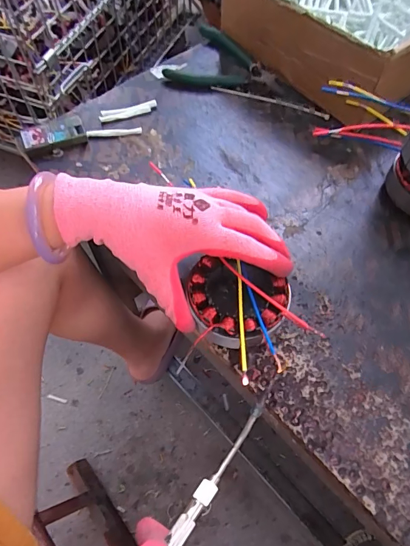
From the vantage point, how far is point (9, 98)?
99.1cm

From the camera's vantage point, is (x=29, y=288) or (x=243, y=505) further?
(x=243, y=505)

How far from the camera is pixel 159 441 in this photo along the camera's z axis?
0.825 m

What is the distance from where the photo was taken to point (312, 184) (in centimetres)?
43.4

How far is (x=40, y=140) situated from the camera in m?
0.447

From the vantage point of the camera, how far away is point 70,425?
834mm

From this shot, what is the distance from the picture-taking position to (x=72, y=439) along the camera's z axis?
0.817m

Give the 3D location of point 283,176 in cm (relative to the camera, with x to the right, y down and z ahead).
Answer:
(8.7, -10.4, 44.0)

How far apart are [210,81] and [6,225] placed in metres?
0.332

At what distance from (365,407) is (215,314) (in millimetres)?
146

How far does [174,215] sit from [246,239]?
0.193 ft

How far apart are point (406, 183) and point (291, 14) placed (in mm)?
222

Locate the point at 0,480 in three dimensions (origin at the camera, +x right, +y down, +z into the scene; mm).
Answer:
(-193, 196, 358)

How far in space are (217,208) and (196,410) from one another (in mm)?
657

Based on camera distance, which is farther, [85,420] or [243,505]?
[85,420]

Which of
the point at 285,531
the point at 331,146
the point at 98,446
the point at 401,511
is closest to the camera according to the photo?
the point at 401,511

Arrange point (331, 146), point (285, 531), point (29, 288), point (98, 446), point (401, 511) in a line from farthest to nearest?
1. point (98, 446)
2. point (285, 531)
3. point (331, 146)
4. point (29, 288)
5. point (401, 511)

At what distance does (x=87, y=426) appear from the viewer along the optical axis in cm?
83.4

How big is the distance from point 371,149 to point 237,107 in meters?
0.164

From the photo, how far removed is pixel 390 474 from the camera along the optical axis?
0.940ft

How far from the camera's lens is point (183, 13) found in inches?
53.97

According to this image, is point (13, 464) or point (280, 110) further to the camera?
point (280, 110)

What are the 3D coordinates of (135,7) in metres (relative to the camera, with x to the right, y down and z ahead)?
(-0.187, -0.712, 1.143)
